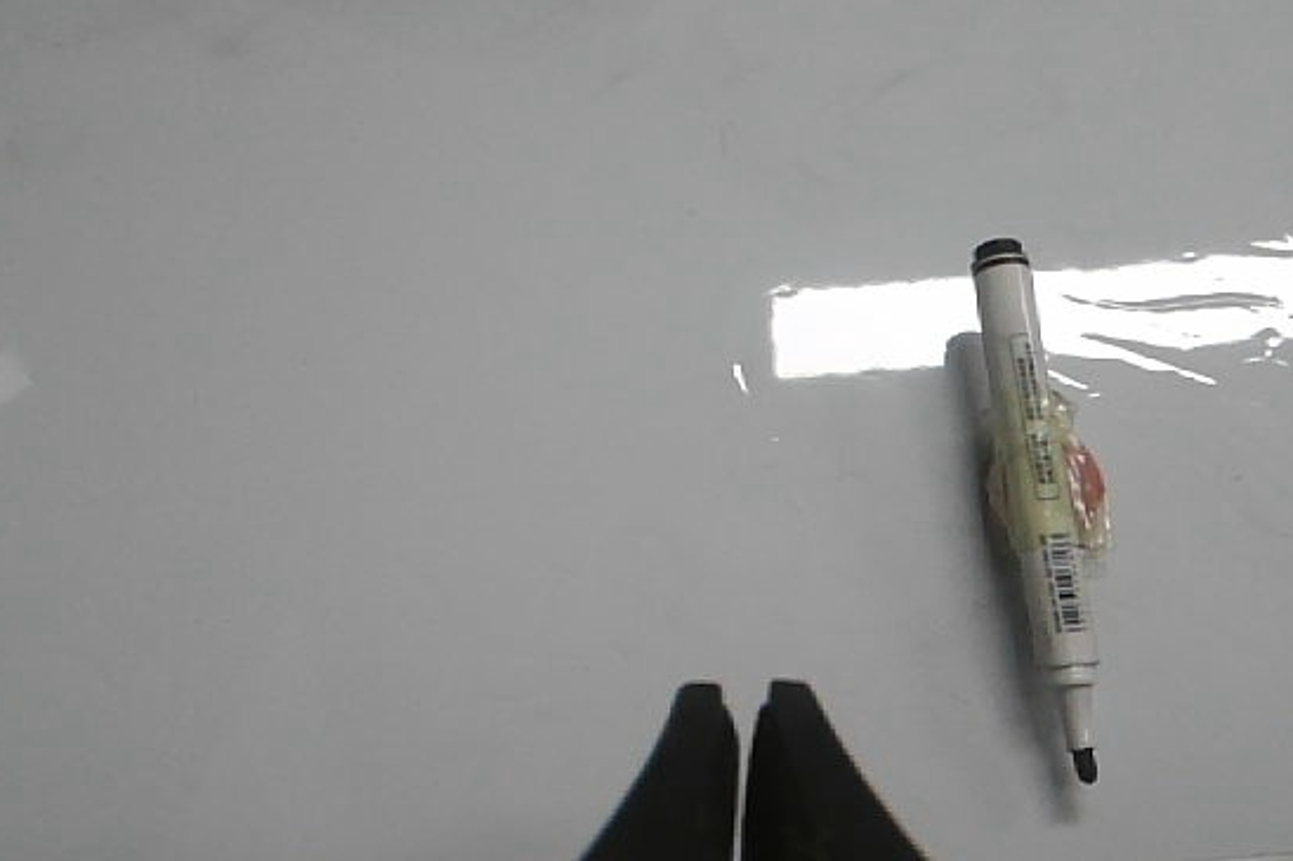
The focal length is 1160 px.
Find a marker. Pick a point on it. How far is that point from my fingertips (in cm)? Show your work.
Where the fingertips would meet: at (738, 767), depth ≈ 11.6 cm
Marker: at (1027, 477), depth ≈ 28.2 cm
Ahead = object depth - fingertip depth = 28.2 - 11.6 = 16.6 cm
Right of the fingertips ≈ 6.9 cm
Down from the fingertips ≈ -2.3 cm
Distance = sqrt(ahead^2 + right^2 + down^2) = sqrt(16.6^2 + 6.9^2 + (-2.3)^2) = 18.1 cm
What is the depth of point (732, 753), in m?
0.098
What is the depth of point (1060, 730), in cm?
28.4
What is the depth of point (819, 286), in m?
0.330
